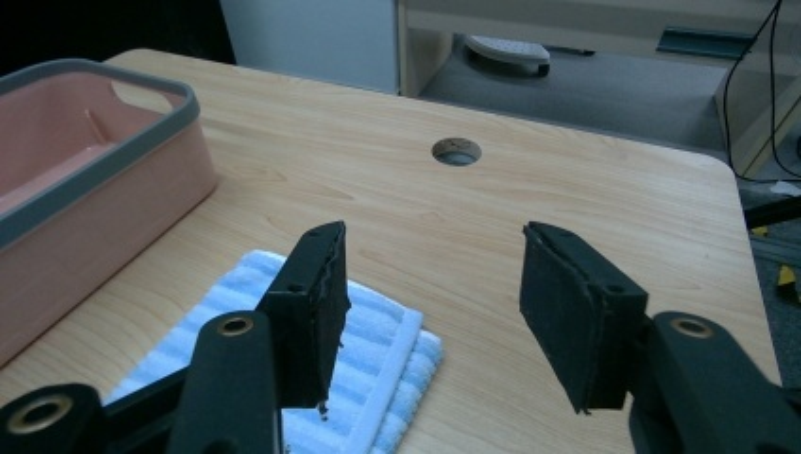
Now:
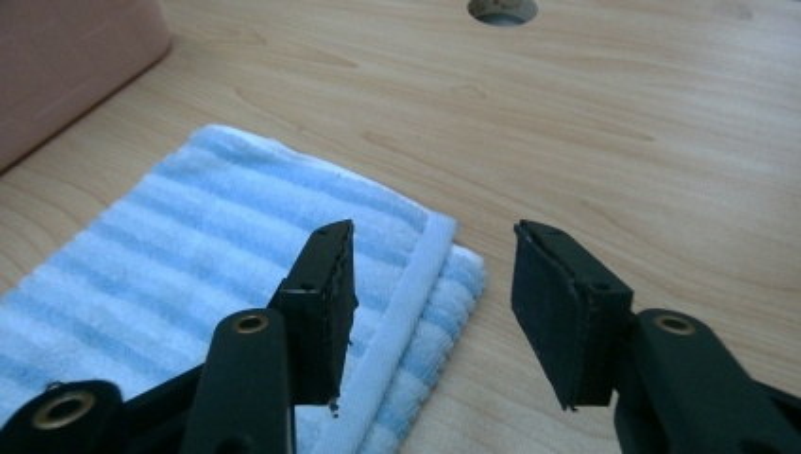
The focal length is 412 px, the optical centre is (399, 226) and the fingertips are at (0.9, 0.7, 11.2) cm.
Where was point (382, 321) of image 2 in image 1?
[376, 381]
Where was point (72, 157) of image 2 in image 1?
[152, 271]
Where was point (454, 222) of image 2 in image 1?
[421, 314]
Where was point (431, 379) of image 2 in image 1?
[408, 418]
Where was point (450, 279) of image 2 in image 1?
[419, 352]
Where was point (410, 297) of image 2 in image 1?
[394, 365]
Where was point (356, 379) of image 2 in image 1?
[360, 418]
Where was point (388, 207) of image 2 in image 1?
[378, 306]
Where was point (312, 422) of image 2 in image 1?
[333, 446]
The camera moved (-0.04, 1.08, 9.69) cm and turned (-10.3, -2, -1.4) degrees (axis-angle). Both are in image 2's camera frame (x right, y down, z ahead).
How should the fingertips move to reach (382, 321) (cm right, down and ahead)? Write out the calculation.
In image 1: (376, 381)
Lens distortion: small, but the point shifts too little to triangulate reliably
Depth: about 14.5 cm
Right of the camera = (x - centre x) * depth / focal length = (382 - 399) * 14.5 / 412 = -0.6 cm
Down from the camera = (y - centre y) * depth / focal length = (321 - 226) * 14.5 / 412 = 3.3 cm
From the fingertips = (right, down, depth) - fingertips = (-0.6, 3.3, 14.5) - (0.9, 0.7, 11.2) = (-1.5, 2.6, 3.3) cm
Between the fingers? no
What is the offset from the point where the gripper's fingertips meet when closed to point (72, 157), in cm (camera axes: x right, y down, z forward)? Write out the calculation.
In image 1: (152, 271)
Lens distortion: small
Corrected for the turn = (152, 271) rotated by (10.3, 2, 1.4) degrees = (172, 191)
Disparity in x = 172 - 72 = 100 px
Pixels from centre = 172 - 399 = -227 px
Depth = (focal length * move right - pixels from centre * move ahead) / disparity = (412 * (-0.04) - (-227) * 9.69) / 100 = (-16.48 - (-2199.63)) / 100 = 2183.15 / 100 = 21.8 cm
Right of the camera: about -17.5 cm
Down from the camera: about -3.7 cm
From the fingertips = (right, down, depth) - fingertips = (-17.5, -3.7, 21.8) - (0.9, 0.7, 11.2) = (-18.4, -4.4, 10.6) cm
Between the fingers? no
